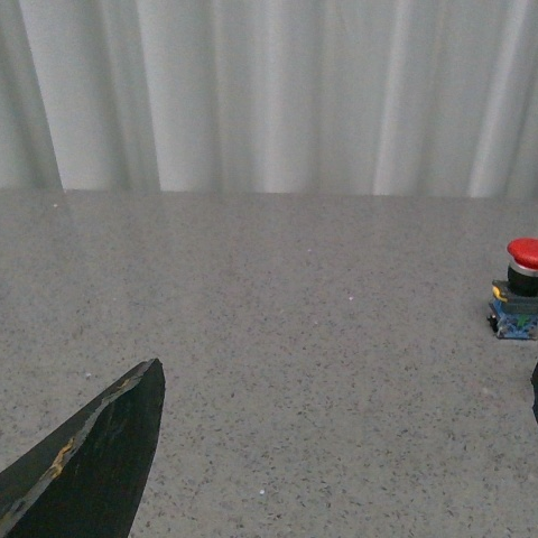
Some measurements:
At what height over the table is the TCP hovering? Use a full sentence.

The tool tip's height over the table is 15.5 centimeters.

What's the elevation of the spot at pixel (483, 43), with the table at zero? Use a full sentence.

Measured up from the table, the spot at pixel (483, 43) is at 20.3 centimeters.

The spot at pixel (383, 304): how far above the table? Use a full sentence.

Relative to the table, the height of the spot at pixel (383, 304) is 0.0 centimeters.

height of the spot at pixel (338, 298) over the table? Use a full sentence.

Measured up from the table, the spot at pixel (338, 298) is at 0.0 centimeters.

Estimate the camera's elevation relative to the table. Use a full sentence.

The camera is 22.4 centimeters above the table.

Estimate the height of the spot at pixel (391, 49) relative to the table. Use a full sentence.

Relative to the table, the height of the spot at pixel (391, 49) is 19.5 centimeters.

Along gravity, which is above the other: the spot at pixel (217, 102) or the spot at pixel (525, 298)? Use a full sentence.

The one that's higher is the spot at pixel (217, 102).

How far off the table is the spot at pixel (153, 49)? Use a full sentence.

The spot at pixel (153, 49) is 19.2 centimeters above the table.

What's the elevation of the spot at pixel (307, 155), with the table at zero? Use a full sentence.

Measured up from the table, the spot at pixel (307, 155) is at 5.3 centimeters.

